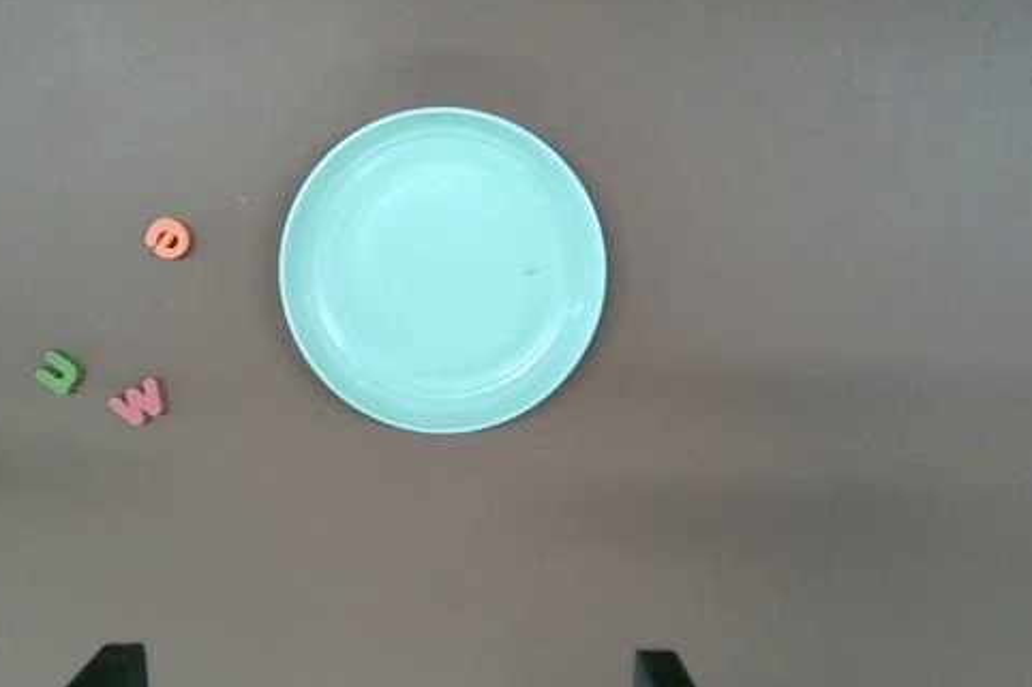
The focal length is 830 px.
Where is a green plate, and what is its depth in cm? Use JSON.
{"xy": [442, 270], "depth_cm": 52.4}
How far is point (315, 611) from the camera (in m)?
0.585
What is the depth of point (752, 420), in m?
0.544
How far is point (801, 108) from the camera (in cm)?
50.1
